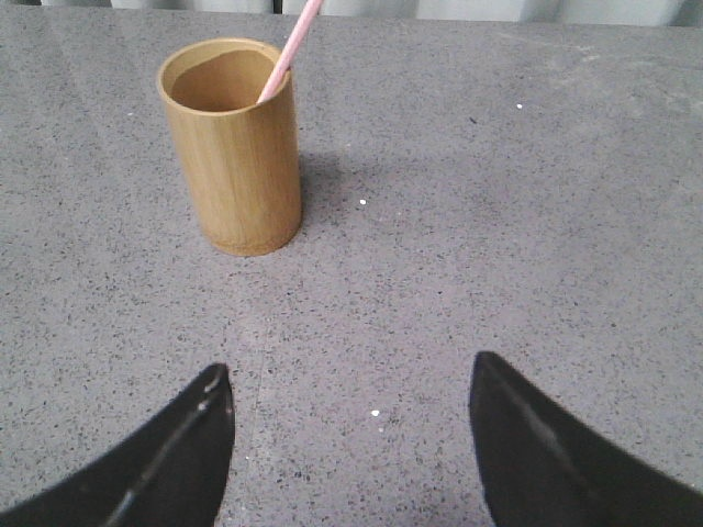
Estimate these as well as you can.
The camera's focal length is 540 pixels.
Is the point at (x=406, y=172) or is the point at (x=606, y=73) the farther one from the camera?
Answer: the point at (x=606, y=73)
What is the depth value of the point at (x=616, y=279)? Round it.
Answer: 40 centimeters
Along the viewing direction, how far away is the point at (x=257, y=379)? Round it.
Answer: 34 centimeters
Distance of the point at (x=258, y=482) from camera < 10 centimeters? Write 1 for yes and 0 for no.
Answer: 0
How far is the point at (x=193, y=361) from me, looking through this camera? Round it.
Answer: 35 centimeters
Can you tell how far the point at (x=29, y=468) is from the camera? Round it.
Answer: 30 centimeters
